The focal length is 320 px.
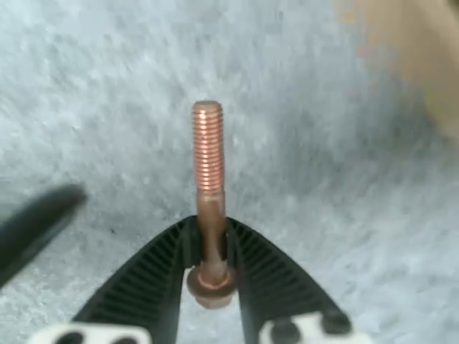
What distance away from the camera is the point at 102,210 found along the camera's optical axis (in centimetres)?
19.8

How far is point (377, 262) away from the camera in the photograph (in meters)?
0.22

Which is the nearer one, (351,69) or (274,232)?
(351,69)

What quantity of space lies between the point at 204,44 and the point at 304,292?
0.12 metres

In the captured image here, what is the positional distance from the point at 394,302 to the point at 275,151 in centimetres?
15.7

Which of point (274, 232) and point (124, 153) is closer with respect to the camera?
point (124, 153)

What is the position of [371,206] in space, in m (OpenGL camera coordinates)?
(0.091, -0.021, -0.204)

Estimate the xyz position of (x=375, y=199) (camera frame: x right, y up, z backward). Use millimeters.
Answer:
(92, -17, -202)

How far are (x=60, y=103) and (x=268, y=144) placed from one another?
11.2 centimetres

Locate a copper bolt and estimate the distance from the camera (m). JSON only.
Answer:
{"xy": [208, 164], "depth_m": 0.114}

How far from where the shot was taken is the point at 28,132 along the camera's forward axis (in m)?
0.17

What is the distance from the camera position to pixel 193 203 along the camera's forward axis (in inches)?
7.80

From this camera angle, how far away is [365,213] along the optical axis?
0.21 meters

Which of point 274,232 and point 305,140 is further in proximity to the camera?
point 274,232

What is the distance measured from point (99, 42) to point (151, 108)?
0.128 ft

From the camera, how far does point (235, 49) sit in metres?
0.16

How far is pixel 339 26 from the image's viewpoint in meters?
0.16

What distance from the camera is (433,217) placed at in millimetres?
210
